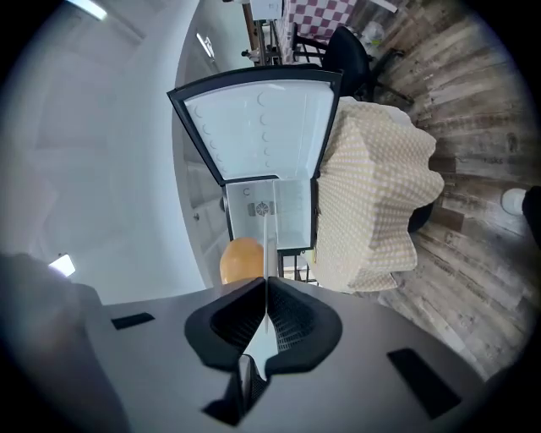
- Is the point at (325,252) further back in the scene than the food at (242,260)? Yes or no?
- Yes.
